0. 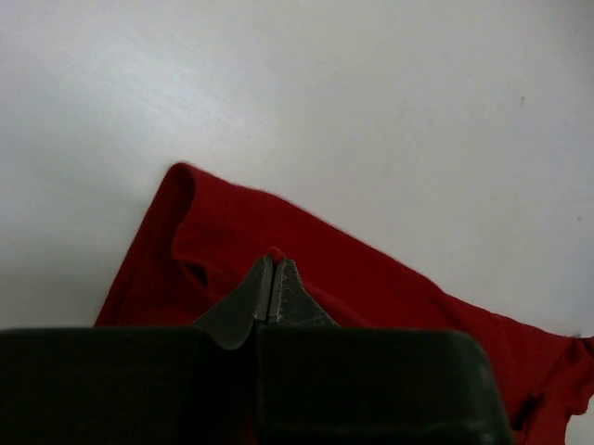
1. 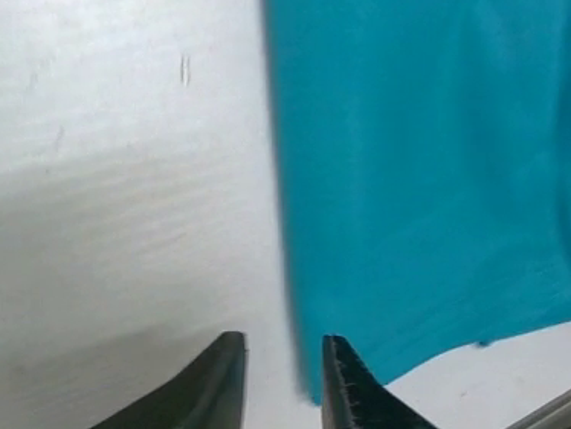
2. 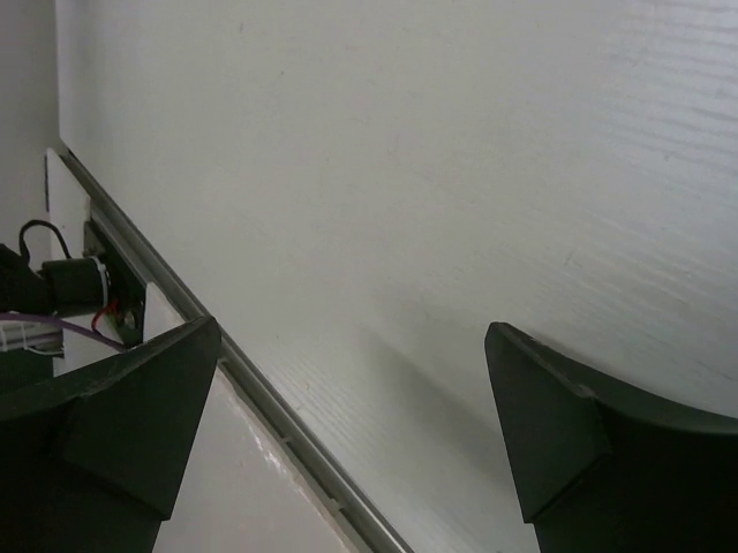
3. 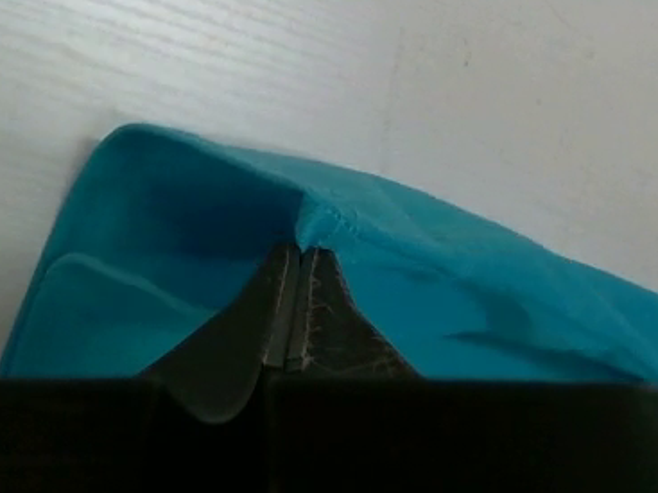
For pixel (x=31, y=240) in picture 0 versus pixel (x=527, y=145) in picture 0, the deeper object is pixel (x=527, y=145) in picture 0.
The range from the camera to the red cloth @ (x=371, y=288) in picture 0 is 29.4 centimetres.
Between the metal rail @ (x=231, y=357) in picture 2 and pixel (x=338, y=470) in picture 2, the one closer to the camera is pixel (x=338, y=470) in picture 2.
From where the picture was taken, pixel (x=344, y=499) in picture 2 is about 26.2 centimetres away.
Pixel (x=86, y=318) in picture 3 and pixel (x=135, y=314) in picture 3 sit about 1.5 centimetres from each other.
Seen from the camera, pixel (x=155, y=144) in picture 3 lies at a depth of 22.6 centimetres.
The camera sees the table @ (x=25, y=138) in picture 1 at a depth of 16.0 centimetres.
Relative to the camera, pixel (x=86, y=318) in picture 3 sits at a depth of 22.8 centimetres.
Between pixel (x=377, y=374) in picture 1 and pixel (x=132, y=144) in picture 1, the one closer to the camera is pixel (x=132, y=144) in picture 1.
